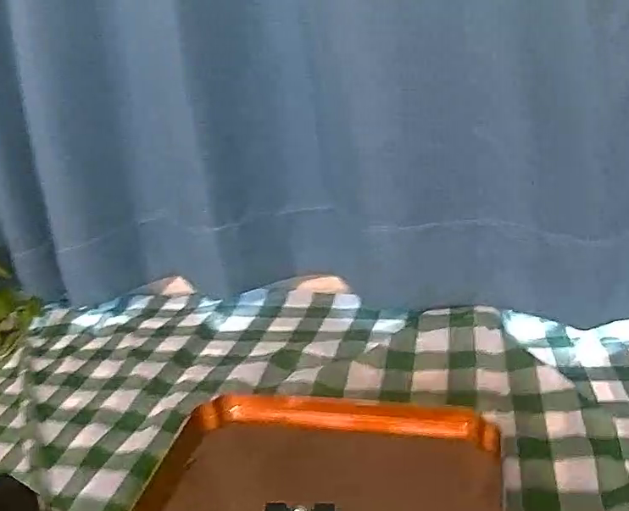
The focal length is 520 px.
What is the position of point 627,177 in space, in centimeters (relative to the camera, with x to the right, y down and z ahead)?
(28.7, -8.9, 42.1)

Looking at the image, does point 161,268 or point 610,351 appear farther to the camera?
point 161,268

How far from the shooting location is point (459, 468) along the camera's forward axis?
0.347m

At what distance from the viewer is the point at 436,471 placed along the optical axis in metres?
0.346

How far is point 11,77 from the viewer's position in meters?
0.597

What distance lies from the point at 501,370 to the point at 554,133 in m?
0.225

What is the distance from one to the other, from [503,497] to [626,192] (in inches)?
12.16

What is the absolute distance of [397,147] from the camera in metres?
0.487

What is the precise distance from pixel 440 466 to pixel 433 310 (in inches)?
8.33

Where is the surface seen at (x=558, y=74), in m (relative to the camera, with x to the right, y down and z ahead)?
(0.213, -0.173, 0.414)

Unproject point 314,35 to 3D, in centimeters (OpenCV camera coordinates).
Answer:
(0.1, -23.0, 50.6)

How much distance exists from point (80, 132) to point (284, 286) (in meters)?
0.331

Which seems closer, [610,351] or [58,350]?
[610,351]

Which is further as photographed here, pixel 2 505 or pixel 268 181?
pixel 268 181

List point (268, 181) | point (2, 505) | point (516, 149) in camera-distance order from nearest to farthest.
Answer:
1. point (2, 505)
2. point (516, 149)
3. point (268, 181)

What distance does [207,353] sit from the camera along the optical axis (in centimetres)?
55.1

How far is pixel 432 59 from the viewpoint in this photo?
0.450 m

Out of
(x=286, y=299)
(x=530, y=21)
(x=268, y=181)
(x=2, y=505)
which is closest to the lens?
(x=2, y=505)

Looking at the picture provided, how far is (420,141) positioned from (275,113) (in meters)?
0.173

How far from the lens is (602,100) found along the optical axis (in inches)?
16.00

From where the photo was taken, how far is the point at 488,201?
18.87 inches

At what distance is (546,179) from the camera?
0.450m

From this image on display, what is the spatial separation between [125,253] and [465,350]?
45.7 centimetres
